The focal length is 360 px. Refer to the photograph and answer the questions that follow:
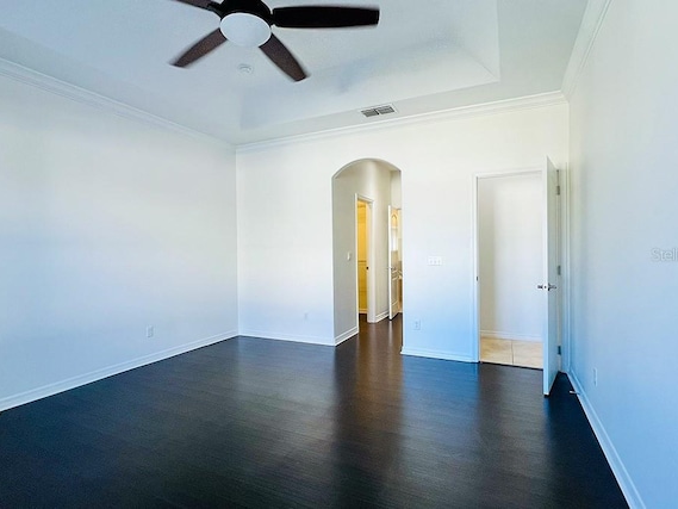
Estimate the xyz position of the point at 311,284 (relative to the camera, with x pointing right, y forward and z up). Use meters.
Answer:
(-0.38, 5.02, -0.41)

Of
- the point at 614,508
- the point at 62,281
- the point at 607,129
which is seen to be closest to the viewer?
the point at 614,508

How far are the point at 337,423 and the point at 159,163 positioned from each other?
3.56m

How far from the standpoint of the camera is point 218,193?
5.19 metres

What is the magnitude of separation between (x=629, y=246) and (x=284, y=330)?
166 inches

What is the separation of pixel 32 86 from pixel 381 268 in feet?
16.9

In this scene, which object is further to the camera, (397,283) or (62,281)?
(397,283)

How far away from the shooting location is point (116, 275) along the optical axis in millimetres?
3862

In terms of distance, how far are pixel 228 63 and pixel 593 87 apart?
10.4ft

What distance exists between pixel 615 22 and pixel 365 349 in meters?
3.82

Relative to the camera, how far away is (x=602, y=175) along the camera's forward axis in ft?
7.80

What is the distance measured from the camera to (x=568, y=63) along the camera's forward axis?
3085mm

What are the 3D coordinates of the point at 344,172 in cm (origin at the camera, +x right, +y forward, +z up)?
(8, 523, 119)

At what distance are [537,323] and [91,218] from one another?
5437 mm

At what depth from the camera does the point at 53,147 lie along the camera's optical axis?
3.33 m

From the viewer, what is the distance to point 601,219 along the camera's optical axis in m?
2.39

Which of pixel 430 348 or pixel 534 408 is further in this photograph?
pixel 430 348

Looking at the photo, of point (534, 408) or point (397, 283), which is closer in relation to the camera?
point (534, 408)

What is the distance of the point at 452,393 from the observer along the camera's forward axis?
10.5 feet

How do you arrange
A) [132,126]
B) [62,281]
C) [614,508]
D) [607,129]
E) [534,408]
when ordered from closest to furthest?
1. [614,508]
2. [607,129]
3. [534,408]
4. [62,281]
5. [132,126]

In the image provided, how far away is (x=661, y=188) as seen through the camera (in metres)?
1.47

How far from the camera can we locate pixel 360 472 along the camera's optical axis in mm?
2084

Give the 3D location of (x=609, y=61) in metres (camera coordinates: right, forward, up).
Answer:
(1.61, 2.16, 1.15)
